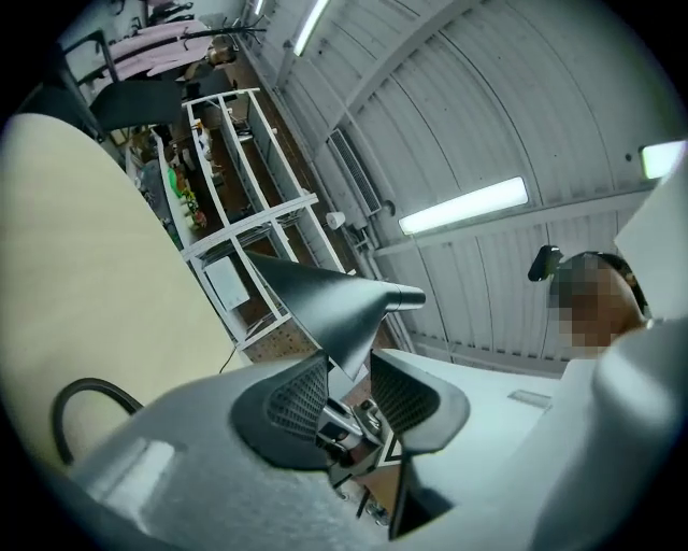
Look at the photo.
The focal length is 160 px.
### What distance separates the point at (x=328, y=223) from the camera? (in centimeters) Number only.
190.3

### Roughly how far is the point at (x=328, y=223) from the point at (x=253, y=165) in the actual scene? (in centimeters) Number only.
145.2

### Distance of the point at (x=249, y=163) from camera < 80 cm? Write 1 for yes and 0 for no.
0

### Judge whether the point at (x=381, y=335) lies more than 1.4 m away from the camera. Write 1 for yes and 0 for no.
1

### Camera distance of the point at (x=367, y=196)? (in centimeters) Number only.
193.4

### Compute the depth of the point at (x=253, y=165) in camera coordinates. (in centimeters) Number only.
188.5

